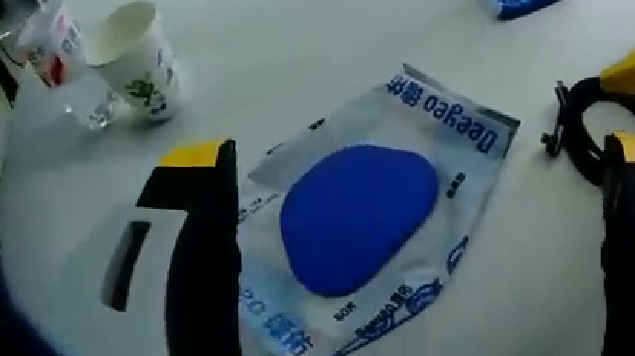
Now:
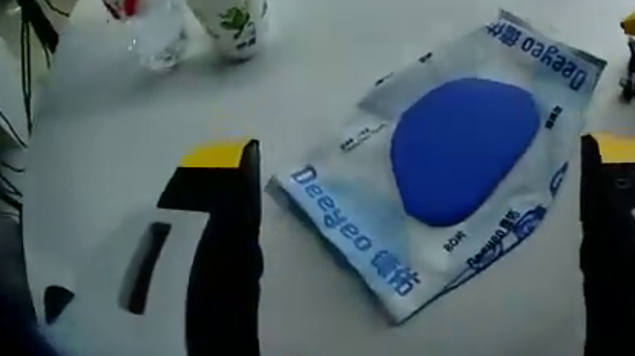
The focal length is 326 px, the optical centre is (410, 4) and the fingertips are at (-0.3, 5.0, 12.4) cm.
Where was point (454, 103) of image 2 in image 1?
[346, 173]
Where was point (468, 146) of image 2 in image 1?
[357, 219]
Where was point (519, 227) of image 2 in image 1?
[412, 302]
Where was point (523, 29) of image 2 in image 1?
[426, 86]
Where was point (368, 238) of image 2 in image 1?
[262, 302]
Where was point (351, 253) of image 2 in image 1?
[244, 316]
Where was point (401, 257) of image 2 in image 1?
[295, 320]
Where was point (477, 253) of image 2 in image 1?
[367, 325]
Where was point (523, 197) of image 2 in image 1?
[418, 271]
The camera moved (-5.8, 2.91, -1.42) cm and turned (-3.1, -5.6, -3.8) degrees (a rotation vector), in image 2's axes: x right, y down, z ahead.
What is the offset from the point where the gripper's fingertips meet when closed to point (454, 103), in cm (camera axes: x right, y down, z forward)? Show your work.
Match in image 1: (346, 173)
Lens distortion: too large to triangulate
Estimated depth ≈ 20.5 cm
Right of the camera ≈ 2.9 cm
Down from the camera ≈ 6.5 cm
From the fingertips = (right, down, depth) - fingertips = (2.9, 6.5, 20.5) - (-0.3, 5.0, 12.4) = (3.2, 1.5, 8.1) cm
Would closing now pinch that exact spot? no
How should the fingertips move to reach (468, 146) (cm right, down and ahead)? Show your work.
Match in image 1: (357, 219)
Lens distortion: too large to triangulate
Estimated depth ≈ 18.1 cm
Right of the camera ≈ 3.5 cm
Down from the camera ≈ 8.5 cm
From the fingertips = (right, down, depth) - fingertips = (3.5, 8.5, 18.1) - (-0.3, 5.0, 12.4) = (3.8, 3.5, 5.7) cm
Would closing now pinch that exact spot? no
